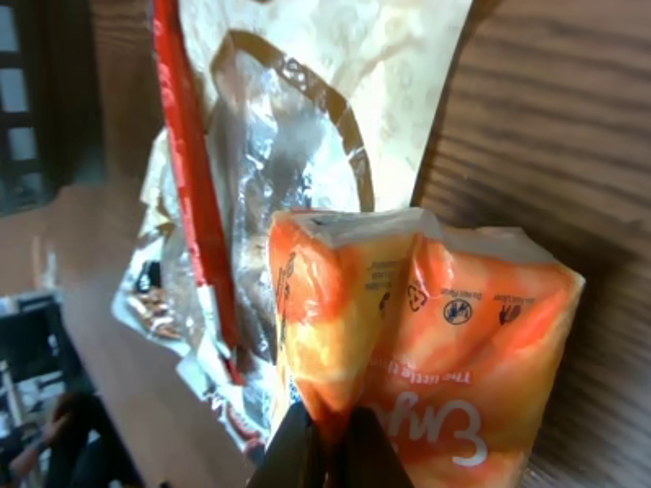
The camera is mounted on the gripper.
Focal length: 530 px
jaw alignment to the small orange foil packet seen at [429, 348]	0.016 metres right; 0.016 metres up
